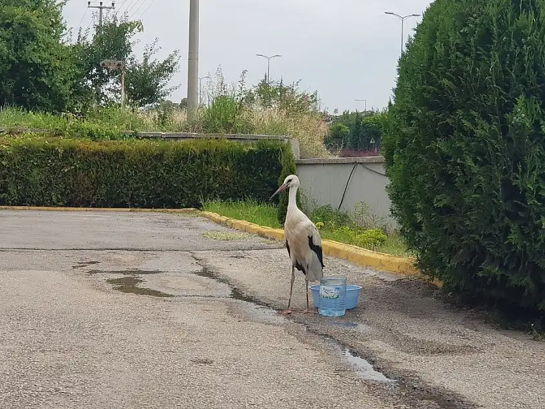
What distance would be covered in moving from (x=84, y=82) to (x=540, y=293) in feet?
97.0

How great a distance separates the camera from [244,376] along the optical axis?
13.9 ft

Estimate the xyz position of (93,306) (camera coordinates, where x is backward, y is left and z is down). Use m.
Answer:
(-6.12, 1.59, 0.91)

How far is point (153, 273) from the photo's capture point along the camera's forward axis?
26.8 ft

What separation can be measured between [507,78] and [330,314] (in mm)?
2418

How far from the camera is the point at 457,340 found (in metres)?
5.33

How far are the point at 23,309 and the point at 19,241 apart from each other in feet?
17.6

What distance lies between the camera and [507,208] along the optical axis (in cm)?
536

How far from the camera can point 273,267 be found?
8.84 m

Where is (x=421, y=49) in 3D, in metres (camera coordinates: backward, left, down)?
(-6.44, -1.36, -1.42)

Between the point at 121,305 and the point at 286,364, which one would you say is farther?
the point at 121,305

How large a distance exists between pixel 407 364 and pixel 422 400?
676mm

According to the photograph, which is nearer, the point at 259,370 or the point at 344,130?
the point at 259,370

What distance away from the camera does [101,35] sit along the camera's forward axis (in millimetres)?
32695

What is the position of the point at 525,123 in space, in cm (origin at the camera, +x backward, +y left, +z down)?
(-525, -187, -60)

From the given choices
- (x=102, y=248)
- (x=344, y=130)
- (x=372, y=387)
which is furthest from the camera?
(x=344, y=130)

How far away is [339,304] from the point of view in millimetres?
6033

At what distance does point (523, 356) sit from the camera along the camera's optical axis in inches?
193

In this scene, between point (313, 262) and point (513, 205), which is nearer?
point (513, 205)

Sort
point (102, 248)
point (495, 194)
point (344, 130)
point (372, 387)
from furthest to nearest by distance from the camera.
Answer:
point (344, 130) → point (102, 248) → point (495, 194) → point (372, 387)

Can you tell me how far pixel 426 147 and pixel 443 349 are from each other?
1.87 m

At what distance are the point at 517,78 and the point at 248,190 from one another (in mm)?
13907

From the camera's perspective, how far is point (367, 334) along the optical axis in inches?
215
